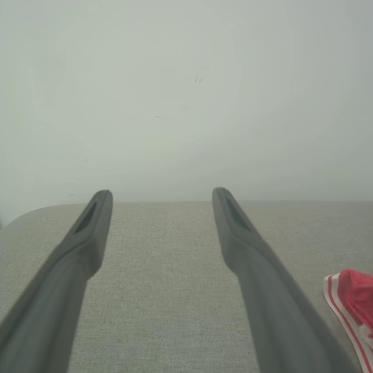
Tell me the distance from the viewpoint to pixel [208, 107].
About 25.8 in.

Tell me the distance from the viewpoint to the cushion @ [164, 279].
About 13.0 in.

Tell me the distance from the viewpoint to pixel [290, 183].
About 29.0 in.

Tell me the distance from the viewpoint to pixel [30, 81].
About 24.4 in.

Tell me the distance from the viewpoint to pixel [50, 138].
About 27.0 in.

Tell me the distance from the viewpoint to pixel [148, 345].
About 10.0 in.

